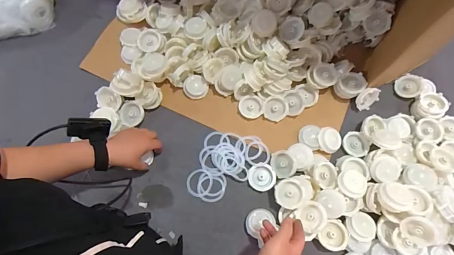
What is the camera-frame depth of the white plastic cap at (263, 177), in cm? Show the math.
Edge pixels: (247, 177), (276, 177)
Real size across the line of sight ≈ 6.2 cm
Size in pixels = 276 − 247 = 29 px
Focal length ≈ 270 px
Distance from the camera = focal length × real size ÷ size in pixels = 270 × 6.2 ÷ 29 = 57.7 cm
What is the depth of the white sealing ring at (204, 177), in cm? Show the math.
Edge pixels: (200, 168), (200, 198)
Real size across the line of sight ≈ 6.4 cm
Size in pixels = 198 − 168 = 30 px
Distance from the camera = focal length × real size ÷ size in pixels = 270 × 6.4 ÷ 30 = 57.6 cm
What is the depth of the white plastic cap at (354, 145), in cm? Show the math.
Edge pixels: (342, 143), (371, 143)
Real size across the line of sight ≈ 6.6 cm
Size in pixels = 371 − 342 = 29 px
Distance from the camera = focal length × real size ÷ size in pixels = 270 × 6.6 ÷ 29 = 61.4 cm
